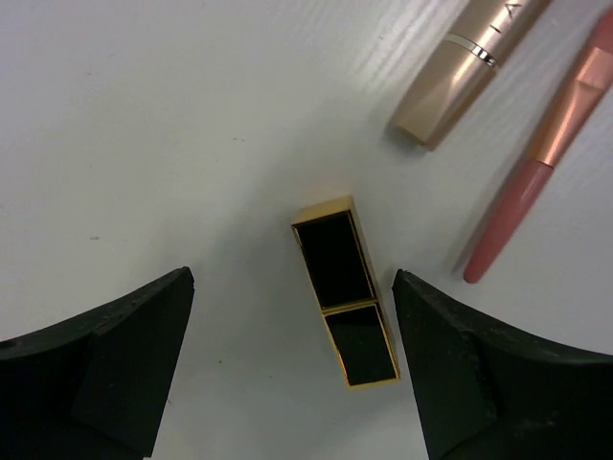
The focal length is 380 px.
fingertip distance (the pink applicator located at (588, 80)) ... 12.4 cm
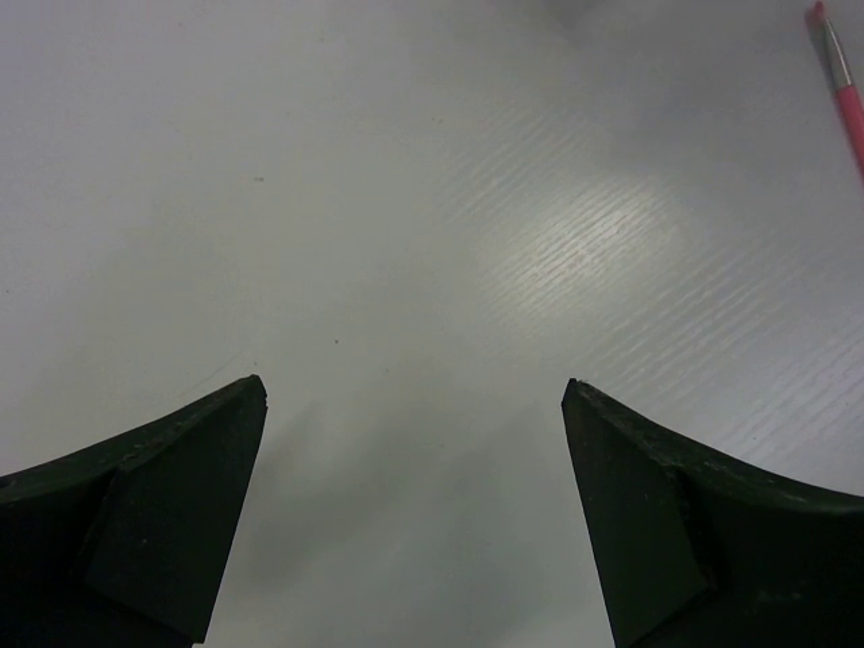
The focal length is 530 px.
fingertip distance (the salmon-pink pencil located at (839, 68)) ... 22.7 cm
